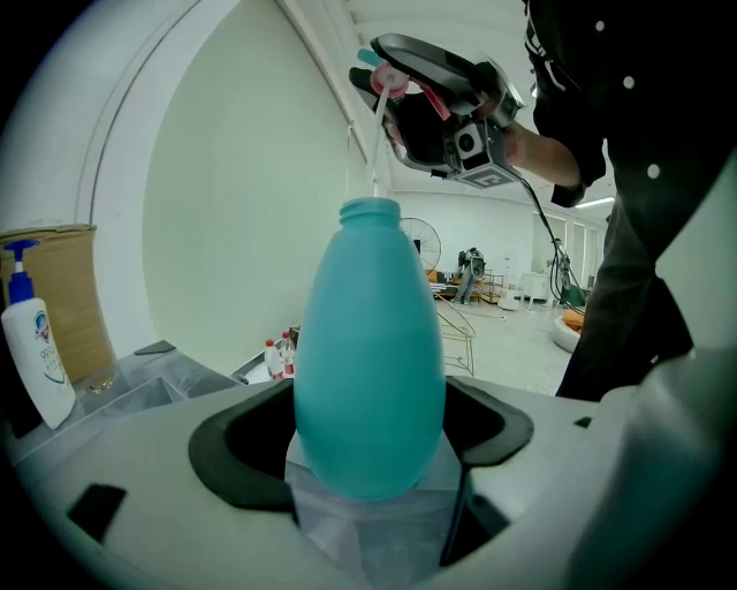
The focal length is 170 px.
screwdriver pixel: Not in frame.
